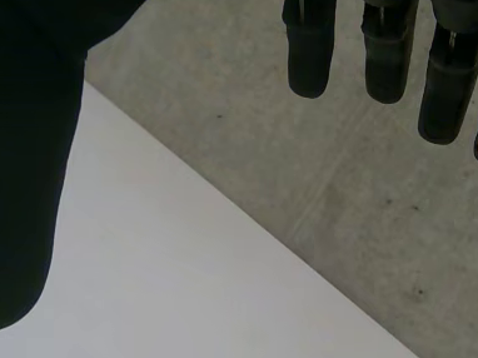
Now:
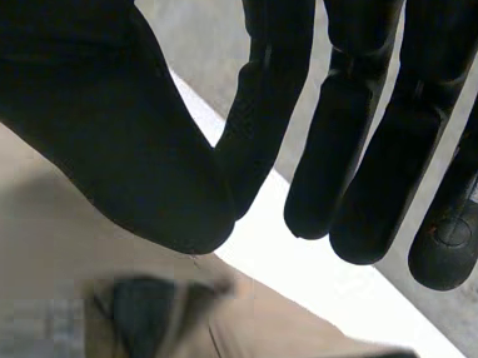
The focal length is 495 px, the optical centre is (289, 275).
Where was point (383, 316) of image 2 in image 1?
[326, 324]
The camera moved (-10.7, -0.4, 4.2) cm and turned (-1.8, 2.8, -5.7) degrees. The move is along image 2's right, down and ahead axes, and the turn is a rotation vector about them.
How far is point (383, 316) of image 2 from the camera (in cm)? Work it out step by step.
Match in image 1: (326, 324)
Lens distortion: small
Corrected for the turn = (326, 324) rotated by (1.8, -2.8, 5.7) degrees = (297, 310)
Disparity in x = 297 − 383 = -86 px
Pixels from centre = 297 − 289 = 8 px
Depth = (focal length × move right − pixels from centre × move ahead) / disparity = (495 × (-10.7) − 8 × 4.2) / (-86) = (-5296.5 − 33.6) / (-86) = -5330.1 / (-86) = 62.0 cm
